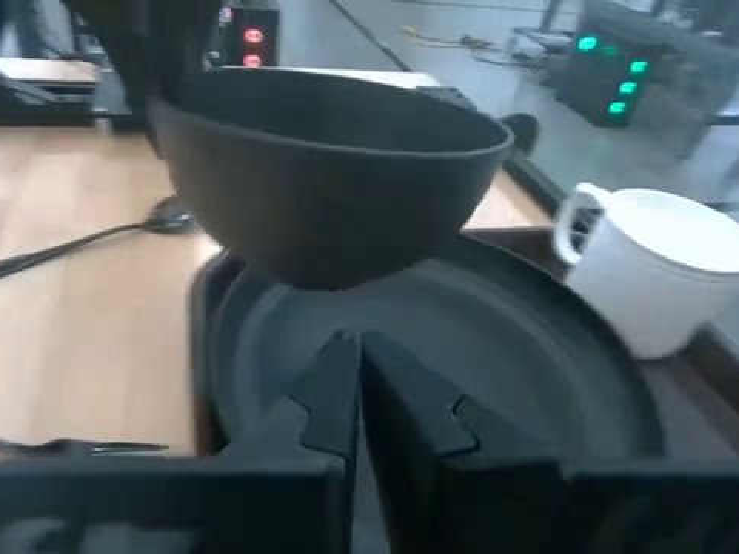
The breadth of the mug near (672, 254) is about twelve centimetres.
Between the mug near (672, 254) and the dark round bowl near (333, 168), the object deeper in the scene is the mug.
